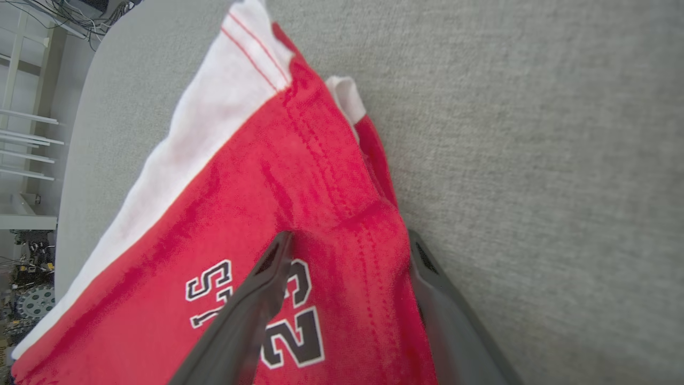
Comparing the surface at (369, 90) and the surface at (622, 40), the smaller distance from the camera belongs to the surface at (622, 40).
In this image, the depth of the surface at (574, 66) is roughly 7.1 cm.
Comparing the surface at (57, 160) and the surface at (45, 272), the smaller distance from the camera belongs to the surface at (45, 272).
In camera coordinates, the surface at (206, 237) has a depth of 13.5 cm.
